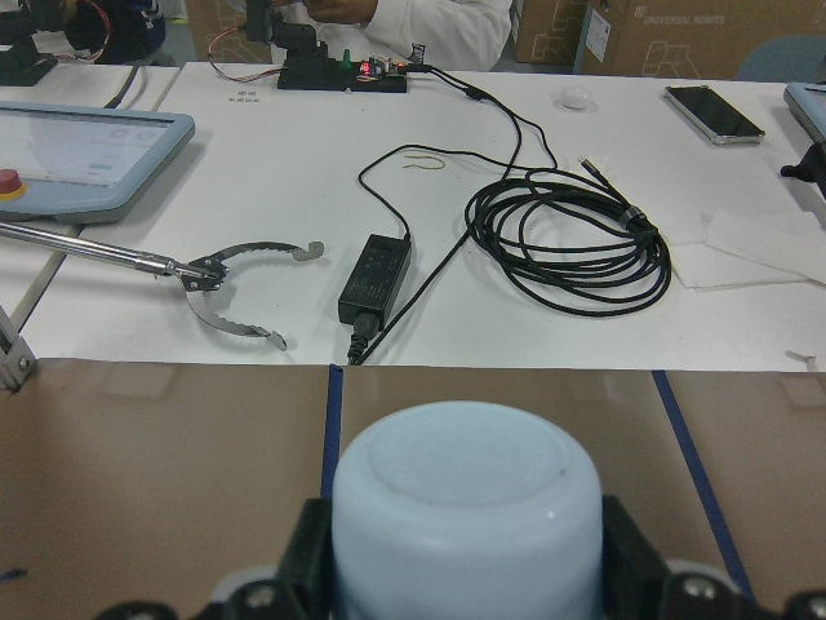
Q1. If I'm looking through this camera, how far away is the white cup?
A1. Roughly 11.4 centimeters

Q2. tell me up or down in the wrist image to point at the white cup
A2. Up

